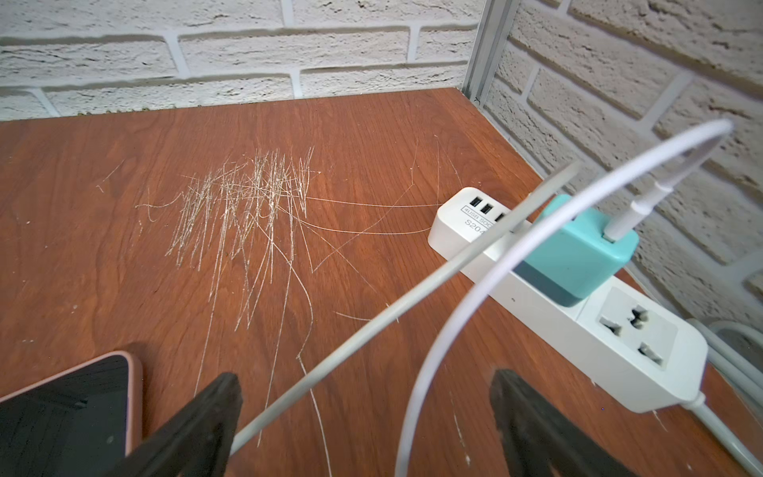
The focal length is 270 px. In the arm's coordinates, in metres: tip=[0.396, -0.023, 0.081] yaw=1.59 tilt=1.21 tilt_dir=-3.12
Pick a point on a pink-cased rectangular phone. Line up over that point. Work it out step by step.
Pink-cased rectangular phone: pixel (86, 380)
Going straight down, the gripper lands at: (367, 424)
Offset right in the image ~ -0.157 m
Offset up in the image ~ 0.016 m
Image right, in the arm's axes = (cos(yaw), sin(yaw)) = (cos(1.59), sin(1.59)) = (-0.019, 1.000)
Image up, in the arm's axes = (-sin(yaw), cos(yaw)) = (-1.000, -0.019)
Move = offset right * image right + offset up * image up = -0.157 * (-0.019, 1.000) + 0.016 * (-1.000, -0.019) = (-0.013, -0.157) m
New position = tip + move = (0.396, -0.023) + (-0.013, -0.157) = (0.383, -0.180) m
Length of the move = sqrt((-0.013)**2 + (-0.157)**2) = 0.158 m
Lined up to begin with (within 0.02 m)? 0.158 >= 0.02, so no
